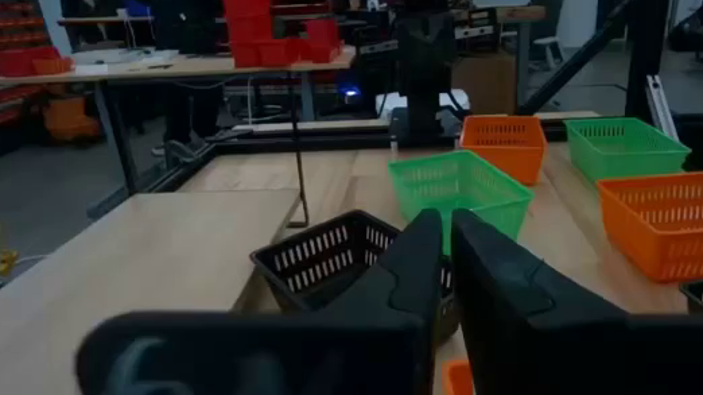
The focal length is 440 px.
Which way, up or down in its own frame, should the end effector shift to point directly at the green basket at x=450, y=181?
down

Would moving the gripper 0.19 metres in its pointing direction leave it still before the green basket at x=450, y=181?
yes

